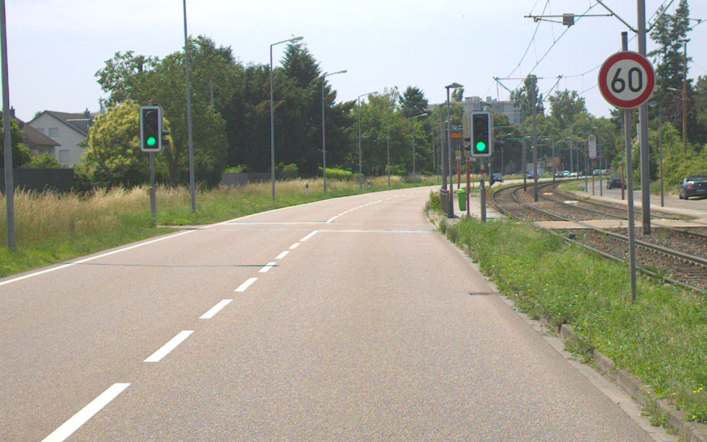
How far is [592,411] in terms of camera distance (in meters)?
11.0

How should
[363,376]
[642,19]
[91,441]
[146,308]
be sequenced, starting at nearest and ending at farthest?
[91,441] < [363,376] < [146,308] < [642,19]

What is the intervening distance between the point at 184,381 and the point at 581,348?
4.03 meters

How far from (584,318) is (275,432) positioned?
23.0ft

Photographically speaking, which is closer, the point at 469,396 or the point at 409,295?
the point at 469,396

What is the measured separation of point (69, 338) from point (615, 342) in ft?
16.5

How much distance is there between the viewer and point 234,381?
12.7m

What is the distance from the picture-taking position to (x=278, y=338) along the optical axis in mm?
16039

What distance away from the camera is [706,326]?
1571 centimetres

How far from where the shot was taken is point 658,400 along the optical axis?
11.3 m

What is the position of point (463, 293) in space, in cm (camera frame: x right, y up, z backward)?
(139, -91, -2240)

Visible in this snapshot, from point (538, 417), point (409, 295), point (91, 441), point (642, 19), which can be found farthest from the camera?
point (642, 19)

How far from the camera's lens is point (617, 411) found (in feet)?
36.5

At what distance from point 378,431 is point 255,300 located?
10330 mm

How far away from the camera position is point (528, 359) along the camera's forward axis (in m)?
14.3

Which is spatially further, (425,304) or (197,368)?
(425,304)

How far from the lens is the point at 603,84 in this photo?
18.1 m

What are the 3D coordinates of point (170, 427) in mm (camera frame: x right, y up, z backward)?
(-1070, -1201, -10400)

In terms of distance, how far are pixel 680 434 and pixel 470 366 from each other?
3810 millimetres

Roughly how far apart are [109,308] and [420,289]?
487cm

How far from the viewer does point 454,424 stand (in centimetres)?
1050

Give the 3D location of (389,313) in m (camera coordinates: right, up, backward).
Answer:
(0.38, -0.99, -19.09)

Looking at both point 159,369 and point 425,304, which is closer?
point 159,369
